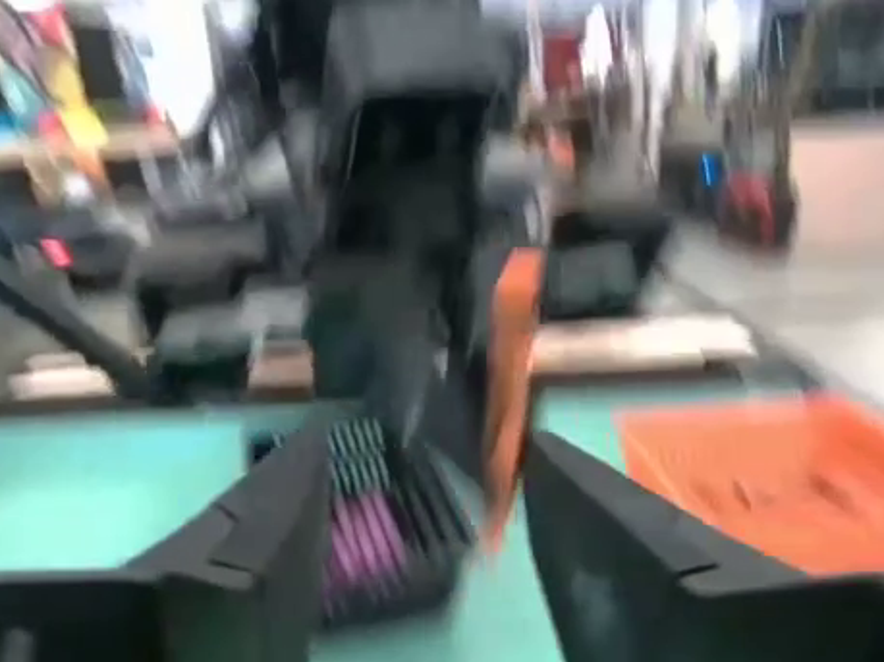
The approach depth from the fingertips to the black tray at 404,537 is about 22 cm.
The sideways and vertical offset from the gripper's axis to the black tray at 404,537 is 1 cm to the right and 18 cm down.
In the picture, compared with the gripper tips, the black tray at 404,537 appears lower.
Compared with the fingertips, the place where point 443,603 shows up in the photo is lower.
